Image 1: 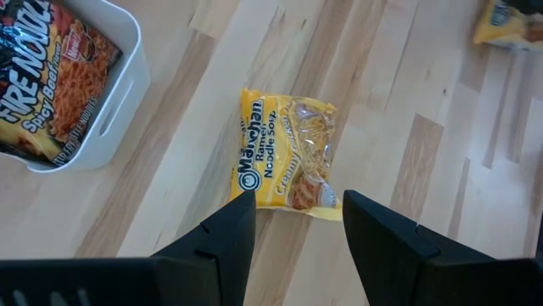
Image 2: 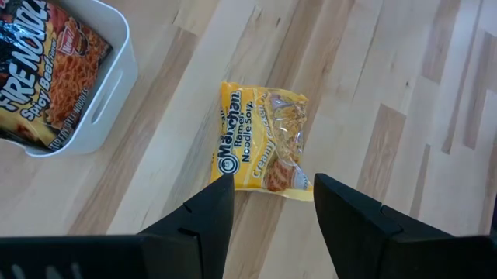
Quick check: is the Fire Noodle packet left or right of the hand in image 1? left
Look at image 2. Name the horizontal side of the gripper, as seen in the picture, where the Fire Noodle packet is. left
